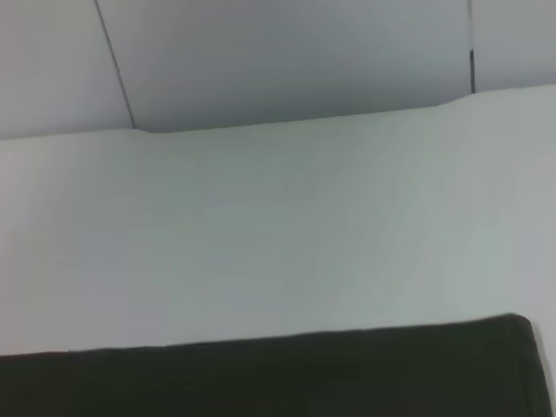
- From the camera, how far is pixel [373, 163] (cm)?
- 71.1 cm.
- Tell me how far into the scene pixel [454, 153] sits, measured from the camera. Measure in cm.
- 70.0 cm.
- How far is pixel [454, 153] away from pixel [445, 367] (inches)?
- 11.5 in.
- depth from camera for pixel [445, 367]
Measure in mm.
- 458 mm.
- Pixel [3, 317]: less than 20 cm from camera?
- No.
